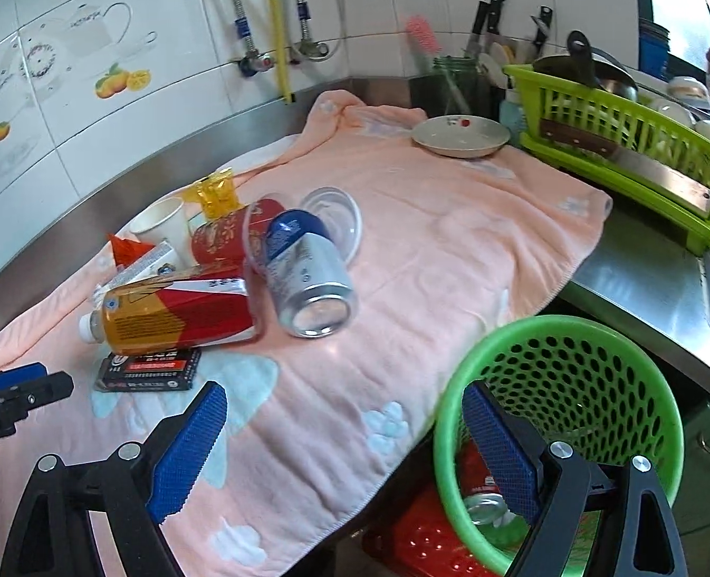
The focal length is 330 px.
How do the green bin located at (x=606, y=338) and point (x=476, y=220) compare, which is closer to the camera? green bin located at (x=606, y=338)
Give the pixel coordinates of a silver can. (x=308, y=275)
Locate a plate and estimate the distance from the camera (inches). (x=458, y=135), 22 inches
